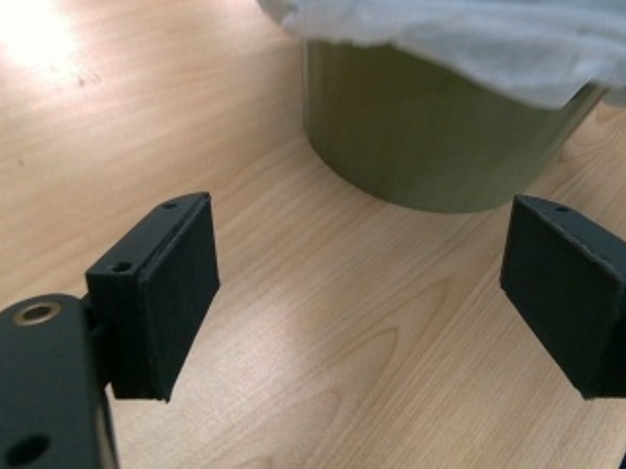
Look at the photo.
> Estimate the distance from the camera to the spot at pixel column 319, row 149. In inches, please. Format: JSON
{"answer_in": 10.2}
> Estimate the distance from the camera to the spot at pixel column 10, row 208. In inches, please. Format: JSON
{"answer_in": 8.8}
> Estimate the distance from the camera to the spot at pixel column 421, row 270. In inches, please. Format: JSON
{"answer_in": 8.4}
> Estimate the distance from the camera to the spot at pixel column 515, row 450. In inches, please. Format: JSON
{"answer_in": 6.5}
> Estimate the distance from the camera to the spot at pixel column 578, row 120. In inches, please. Format: JSON
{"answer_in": 7.4}
> Estimate the distance from the camera to the spot at pixel column 625, row 380. In inches, please. Format: JSON
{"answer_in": 2.9}
> How far would I have to move to get from the spot at pixel column 10, row 208 to the spot at pixel column 321, row 81 in a straight line? In inches, please. Format: JSON
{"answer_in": 6.7}
